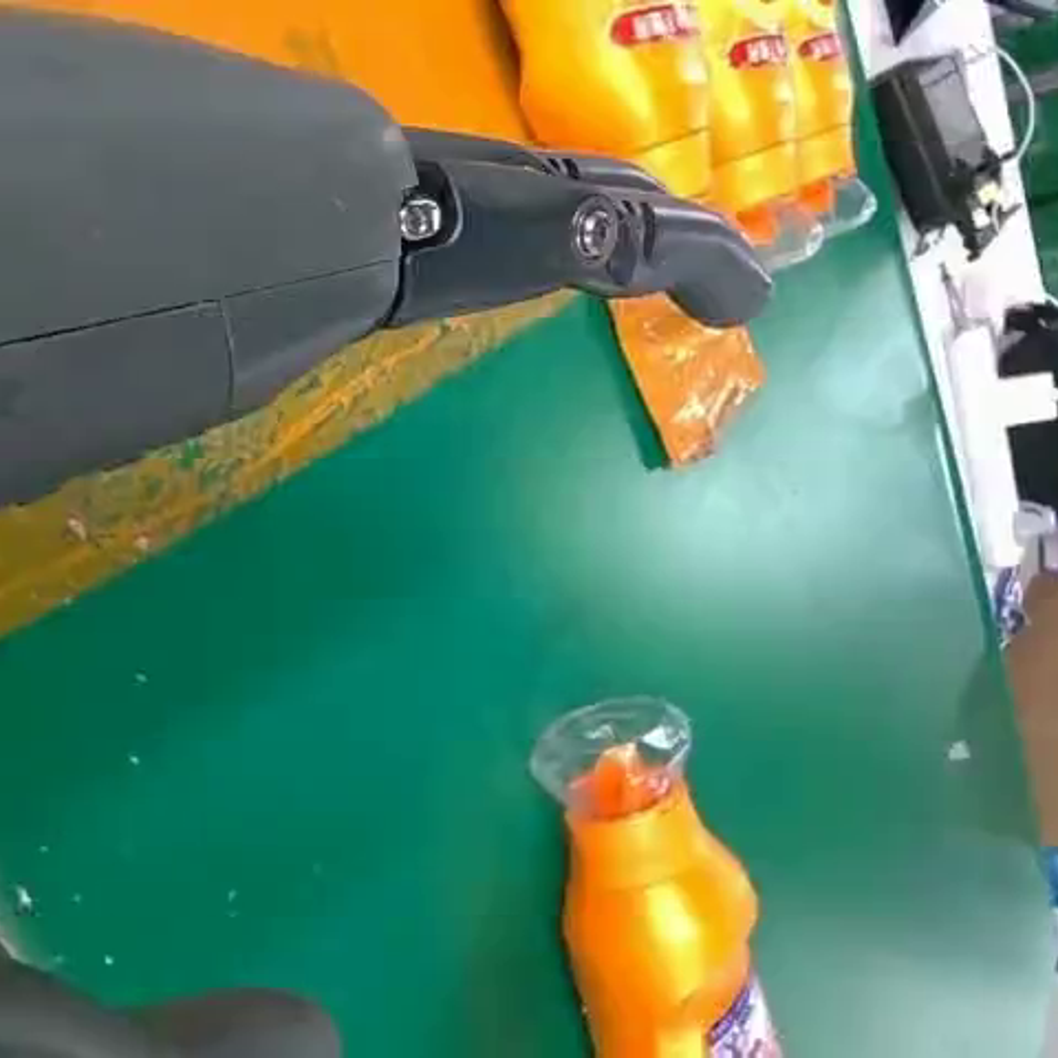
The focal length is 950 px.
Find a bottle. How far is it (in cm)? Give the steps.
Pixel: (613, 67)
Endpoints: (521, 99), (708, 99)
Size in the image = 708 - 521 = 187 px
Physical size ≈ 7.5 cm
Distance = focal length * physical size / size in the image = 950 * 7.5 / 187 = 38.1 cm
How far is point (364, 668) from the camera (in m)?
0.302
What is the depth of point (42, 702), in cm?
22.7
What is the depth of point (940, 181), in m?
0.685
